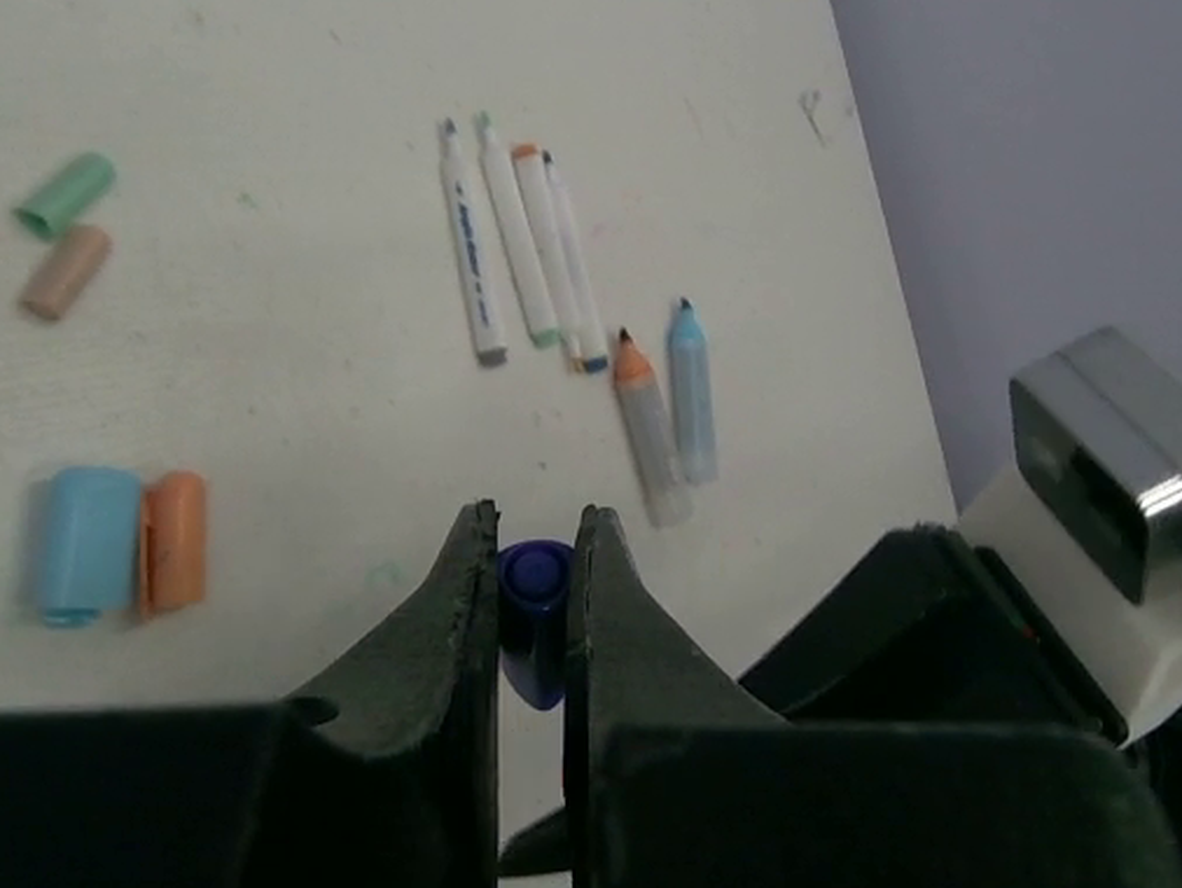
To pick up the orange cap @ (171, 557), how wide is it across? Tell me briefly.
It's about 0.7 in across.
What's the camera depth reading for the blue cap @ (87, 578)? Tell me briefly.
Approximately 9.9 in.
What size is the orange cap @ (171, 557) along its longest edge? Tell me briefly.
About 1.6 in, I think.
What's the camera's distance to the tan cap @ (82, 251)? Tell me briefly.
It's 10.8 in away.
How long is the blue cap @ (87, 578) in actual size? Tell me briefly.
Best guess, 1.8 in.
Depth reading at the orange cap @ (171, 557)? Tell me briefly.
Estimated at 10.5 in.
